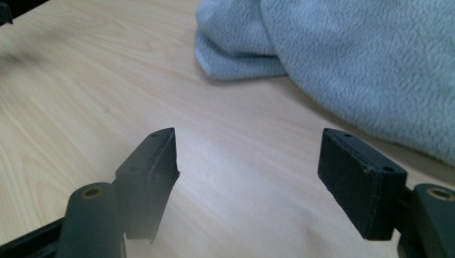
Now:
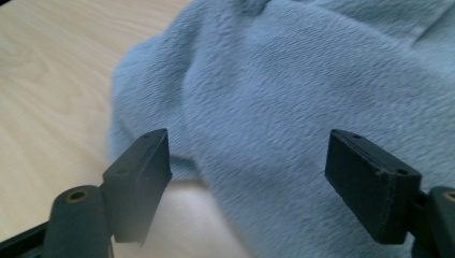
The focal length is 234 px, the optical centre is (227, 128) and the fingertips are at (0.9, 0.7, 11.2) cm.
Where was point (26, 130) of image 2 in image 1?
[118, 64]
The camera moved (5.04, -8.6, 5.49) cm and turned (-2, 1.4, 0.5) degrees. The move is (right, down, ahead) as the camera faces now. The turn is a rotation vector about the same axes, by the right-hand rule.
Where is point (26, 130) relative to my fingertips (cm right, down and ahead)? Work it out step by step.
In image 1: (118, 64)
Lens distortion: small
With the camera's turn undone = (118, 64) rotated by (2, -1.4, -0.5) degrees = (109, 55)
Shift in x = 109 − 26 = 83 px
Pixels from centre = 109 − 227 = -118 px
Depth = (focal length × move right − pixels from centre × move ahead) ÷ shift = (234 × 5.04 − (-118) × 5.49) ÷ 83 = (1179.36 − (-647.82)) ÷ 83 = 1827.18 ÷ 83 = 22.0 cm
Right of the camera ≈ -19.1 cm
Down from the camera ≈ 0.2 cm
Offset = (right, down, depth) − fingertips = (-19.1, 0.2, 22.0) − (0.9, 0.7, 11.2) = (-20.0, -0.5, 10.8) cm
Would closing now pinch that exact spot? no
